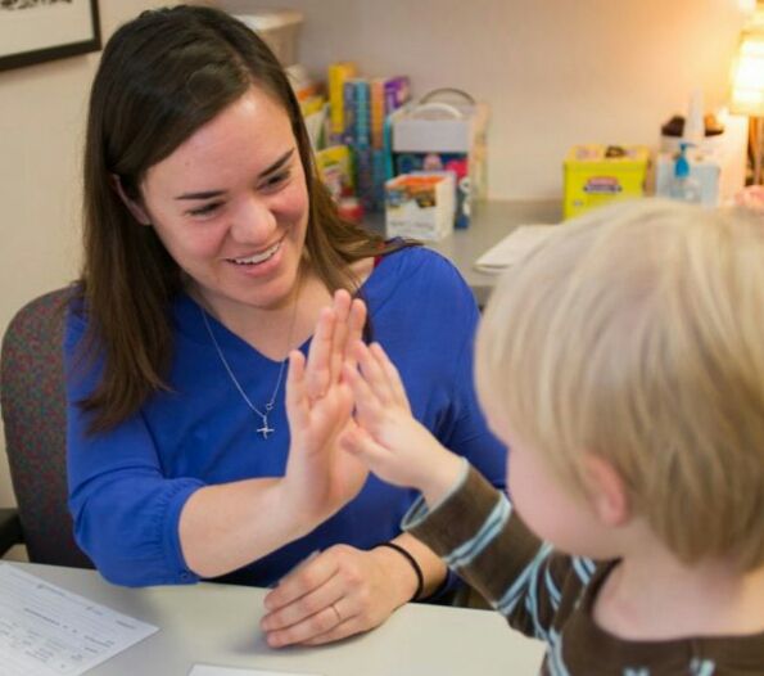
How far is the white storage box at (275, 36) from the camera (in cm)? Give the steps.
Endpoints: (240, 12), (292, 65)
True span: about 18.8 cm
Span in the image = sqrt((292 - 240)^2 + (65 - 12)^2) = 74 px
Focal length: about 1050 px
Depth = focal length * true span / span in the image = 1050 * 18.8 / 74 = 266.8 cm
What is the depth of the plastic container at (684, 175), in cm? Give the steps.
Endpoints: (685, 141), (685, 200)
True span: about 12.9 cm
Span in the image = 200 - 141 = 59 px
Depth = focal length * true span / span in the image = 1050 * 12.9 / 59 = 229.6 cm
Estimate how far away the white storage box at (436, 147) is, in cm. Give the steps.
Endpoints: (455, 88), (455, 229)
True span: about 34.0 cm
Span in the image = 229 - 88 = 141 px
Depth = focal length * true span / span in the image = 1050 * 34.0 / 141 = 253.2 cm
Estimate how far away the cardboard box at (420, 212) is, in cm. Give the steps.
Endpoints: (421, 172), (422, 242)
True span: about 16.1 cm
Span in the image = sqrt((422 - 421)^2 + (242 - 172)^2) = 70 px
Depth = focal length * true span / span in the image = 1050 * 16.1 / 70 = 241.5 cm
